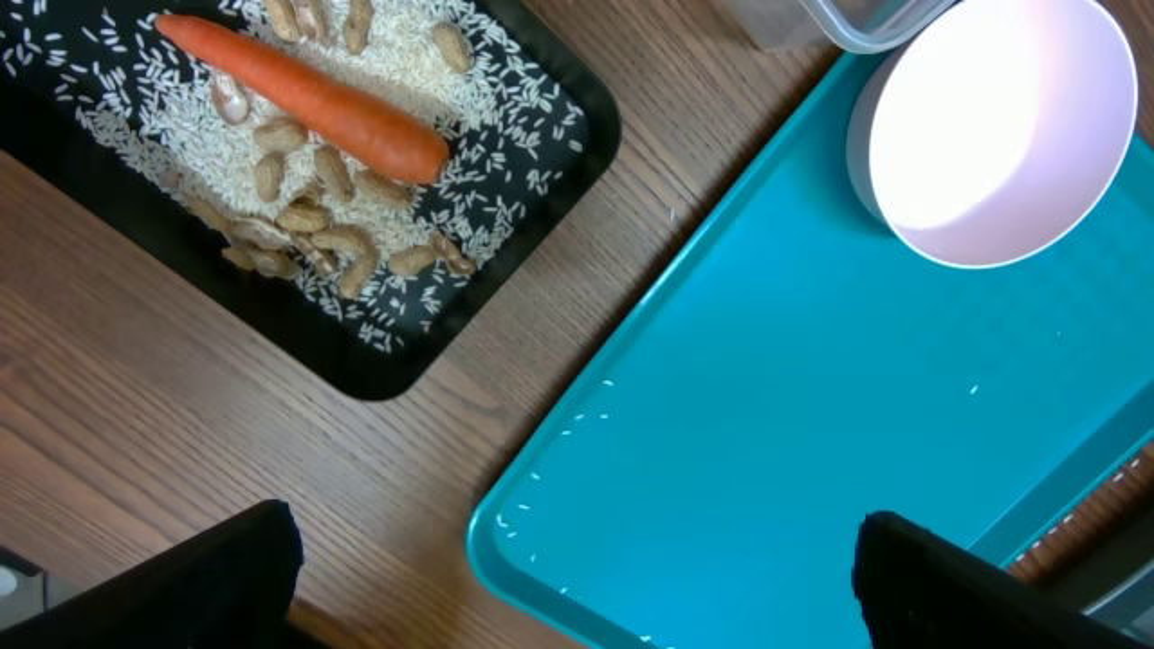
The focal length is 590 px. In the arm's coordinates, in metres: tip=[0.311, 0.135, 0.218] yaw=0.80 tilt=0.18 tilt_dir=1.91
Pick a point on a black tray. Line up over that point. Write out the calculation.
Black tray: at (45, 143)
Going straight down, the gripper lands at: (542, 266)
Error right in the picture ≈ -0.223 m
Error up in the picture ≈ 0.061 m
Picture right, in the arm's axes = (cos(yaw), sin(yaw)) = (cos(0.80), sin(0.80)) = (0.697, 0.717)
Picture up, in the arm's axes = (-sin(yaw), cos(yaw)) = (-0.717, 0.697)
Move = error right · picture right + error up · picture up = -0.223 · (0.697, 0.717) + 0.061 · (-0.717, 0.697) = (-0.199, -0.117) m
New position = tip + move = (0.311, 0.135) + (-0.199, -0.117) = (0.112, 0.018) m
Length of the move = √((-0.199)² + (-0.117)²) = 0.231 m
Lined up before the move (within 0.02 m)? 0.231 ≥ 0.02, so no
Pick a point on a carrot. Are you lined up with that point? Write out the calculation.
Carrot: at (383, 136)
Going straight down, the gripper lands at: (542, 266)
Error right in the picture ≈ -0.070 m
Error up in the picture ≈ 0.065 m
Picture right, in the arm's axes = (cos(yaw), sin(yaw)) = (cos(0.80), sin(0.80)) = (0.697, 0.717)
Picture up, in the arm's axes = (-sin(yaw), cos(yaw)) = (-0.717, 0.697)
Move = error right · picture right + error up · picture up = -0.070 · (0.697, 0.717) + 0.065 · (-0.717, 0.697) = (-0.095, -0.005) m
New position = tip + move = (0.311, 0.135) + (-0.095, -0.005) = (0.216, 0.130) m
Length of the move = √((-0.095)² + (-0.005)²) = 0.095 m
Lined up (within 0.02 m)? 0.095 ≥ 0.02, so no
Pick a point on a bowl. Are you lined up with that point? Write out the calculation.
Bowl: at (996, 110)
Going straight down, the gripper lands at: (542, 266)
Error right in the picture ≈ 0.223 m
Error up in the picture ≈ 0.081 m
Picture right, in the arm's axes = (cos(yaw), sin(yaw)) = (cos(0.80), sin(0.80)) = (0.697, 0.717)
Picture up, in the arm's axes = (-sin(yaw), cos(yaw)) = (-0.717, 0.697)
Move = error right · picture right + error up · picture up = 0.223 · (0.697, 0.717) + 0.081 · (-0.717, 0.697) = (0.097, 0.216) m
New position = tip + move = (0.311, 0.135) + (0.097, 0.216) = (0.408, 0.351) m
Length of the move = √(0.097² + 0.216²) = 0.237 m
Lined up (within 0.02 m)? 0.237 ≥ 0.02, so no
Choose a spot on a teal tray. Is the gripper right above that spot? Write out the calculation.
Teal tray: at (826, 381)
Going straight down, the gripper lands at: (542, 266)
Error right in the picture ≈ 0.164 m
Error up in the picture ≈ -0.067 m
Picture right, in the arm's axes = (cos(yaw), sin(yaw)) = (cos(0.80), sin(0.80)) = (0.697, 0.717)
Picture up, in the arm's axes = (-sin(yaw), cos(yaw)) = (-0.717, 0.697)
Move = error right · picture right + error up · picture up = 0.164 · (0.697, 0.717) + (-0.067) · (-0.717, 0.697) = (0.162, 0.071) m
New position = tip + move = (0.311, 0.135) + (0.162, 0.071) = (0.473, 0.206) m
Length of the move = √(0.162² + 0.071²) = 0.177 m
Lined up (within 0.02 m)? 0.177 ≥ 0.02, so no
